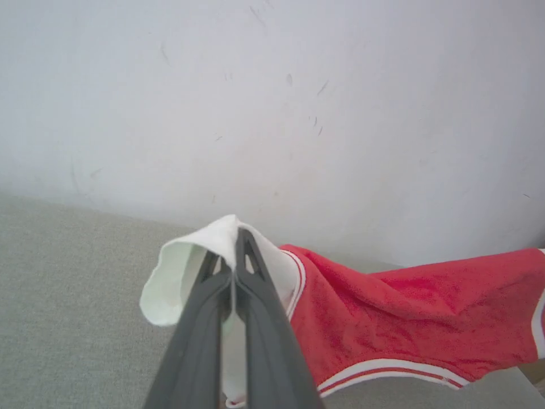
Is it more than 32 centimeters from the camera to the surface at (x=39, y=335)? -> no
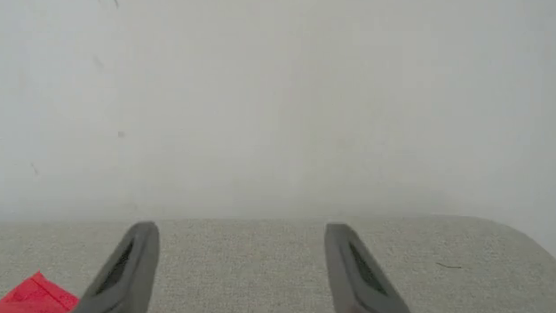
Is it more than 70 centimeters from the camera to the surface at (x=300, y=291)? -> no
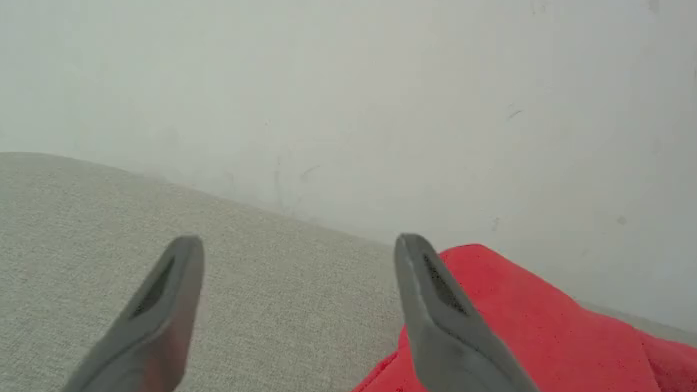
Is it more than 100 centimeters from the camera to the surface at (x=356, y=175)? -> no
